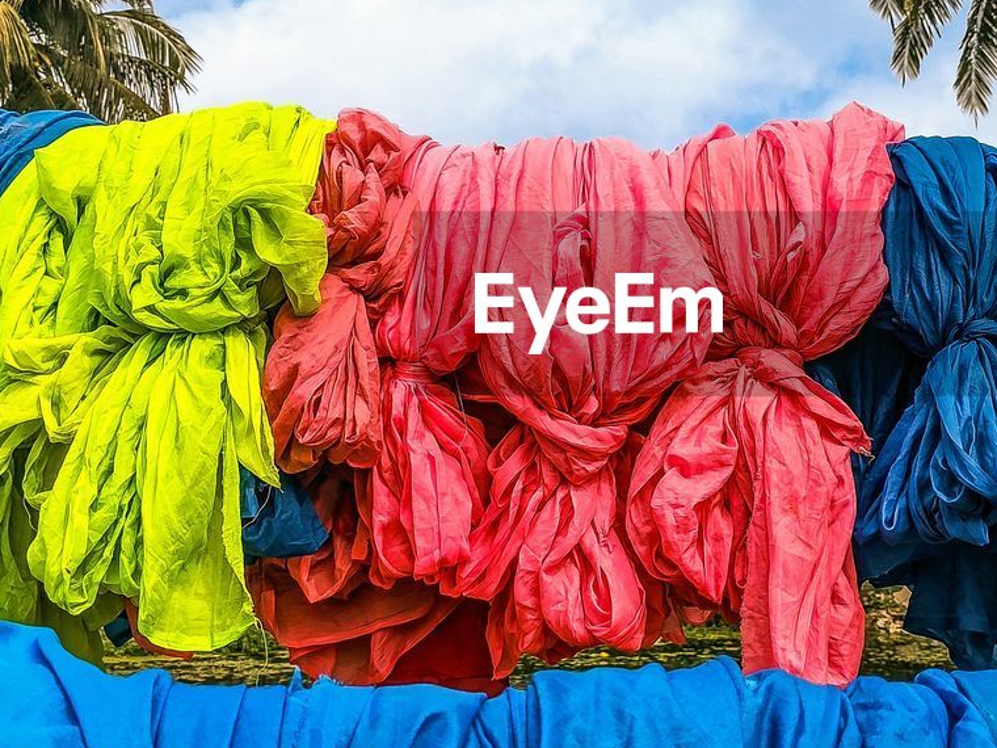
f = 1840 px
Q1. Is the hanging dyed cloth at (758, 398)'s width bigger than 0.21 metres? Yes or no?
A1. Yes.

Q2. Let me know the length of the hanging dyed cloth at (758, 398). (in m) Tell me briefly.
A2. Roughly 0.91 metres at its longest.

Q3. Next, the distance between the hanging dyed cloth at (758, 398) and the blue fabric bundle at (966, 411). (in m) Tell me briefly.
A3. Approximately 0.34 metres.

